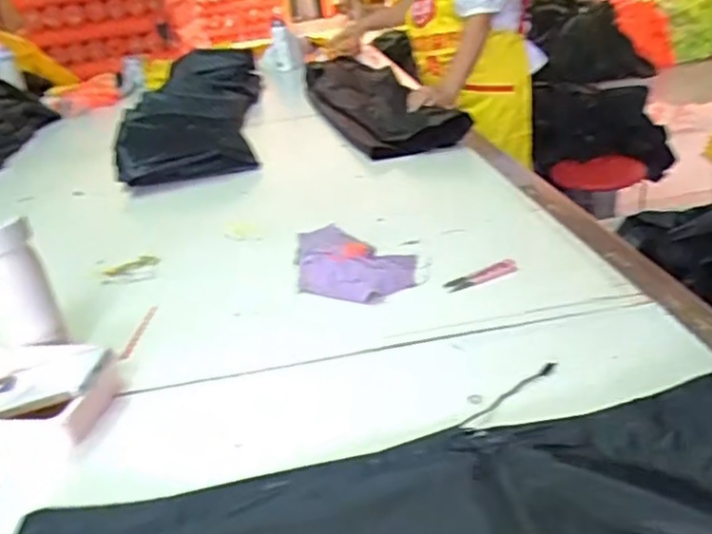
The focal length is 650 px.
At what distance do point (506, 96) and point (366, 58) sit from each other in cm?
86.2

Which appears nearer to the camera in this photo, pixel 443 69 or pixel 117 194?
pixel 117 194

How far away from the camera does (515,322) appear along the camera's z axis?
724 millimetres

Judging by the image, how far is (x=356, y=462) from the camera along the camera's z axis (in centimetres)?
54.4

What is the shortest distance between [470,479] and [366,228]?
0.53 meters

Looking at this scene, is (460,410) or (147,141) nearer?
(460,410)

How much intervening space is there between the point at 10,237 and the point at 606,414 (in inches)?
23.95

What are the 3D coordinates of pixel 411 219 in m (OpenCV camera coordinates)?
(0.083, -0.072, 0.983)

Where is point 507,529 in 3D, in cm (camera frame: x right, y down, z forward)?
(10.8, 18.8, 46.7)

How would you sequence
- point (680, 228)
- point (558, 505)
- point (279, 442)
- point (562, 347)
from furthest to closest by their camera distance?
point (680, 228) → point (562, 347) → point (279, 442) → point (558, 505)

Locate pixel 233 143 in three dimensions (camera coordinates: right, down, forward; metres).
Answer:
(-0.258, -0.261, 1.372)

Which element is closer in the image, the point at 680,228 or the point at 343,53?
the point at 680,228

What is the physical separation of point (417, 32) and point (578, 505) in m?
1.67

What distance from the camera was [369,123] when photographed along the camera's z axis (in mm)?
1510

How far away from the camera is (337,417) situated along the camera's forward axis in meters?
0.62

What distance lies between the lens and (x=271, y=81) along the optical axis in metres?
2.32

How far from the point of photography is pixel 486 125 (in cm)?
193.3

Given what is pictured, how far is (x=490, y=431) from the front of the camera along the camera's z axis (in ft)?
1.83

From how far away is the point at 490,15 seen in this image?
1.76 metres

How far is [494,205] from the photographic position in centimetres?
101.4

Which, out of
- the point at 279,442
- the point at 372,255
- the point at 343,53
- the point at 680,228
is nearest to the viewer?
the point at 279,442

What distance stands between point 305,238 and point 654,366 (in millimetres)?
507

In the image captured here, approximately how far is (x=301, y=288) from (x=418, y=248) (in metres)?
0.19
